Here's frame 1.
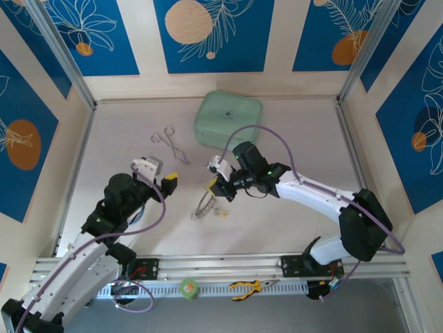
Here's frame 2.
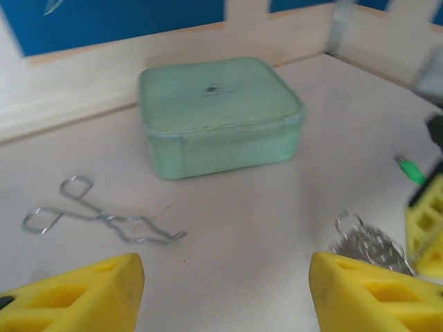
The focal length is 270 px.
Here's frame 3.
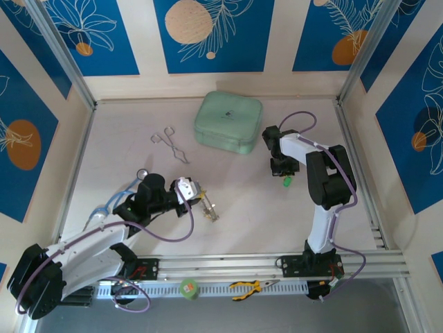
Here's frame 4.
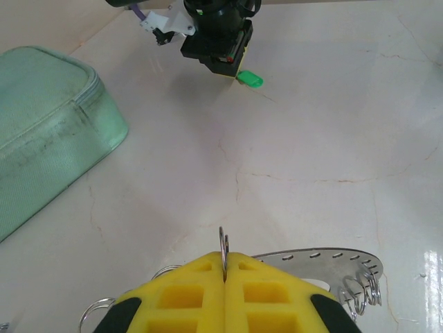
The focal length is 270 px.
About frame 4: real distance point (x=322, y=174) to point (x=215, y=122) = 153 mm
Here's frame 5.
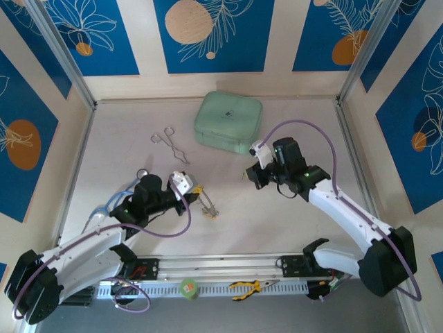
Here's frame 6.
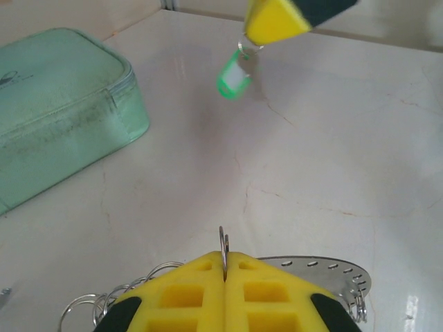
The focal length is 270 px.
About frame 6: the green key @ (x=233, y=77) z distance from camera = 196 mm
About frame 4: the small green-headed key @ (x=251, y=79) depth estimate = 403 mm
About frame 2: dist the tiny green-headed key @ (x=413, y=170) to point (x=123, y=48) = 575 mm
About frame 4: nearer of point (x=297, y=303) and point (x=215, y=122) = point (x=297, y=303)
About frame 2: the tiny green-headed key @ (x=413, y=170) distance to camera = 445 mm
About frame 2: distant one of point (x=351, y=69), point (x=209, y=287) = point (x=351, y=69)
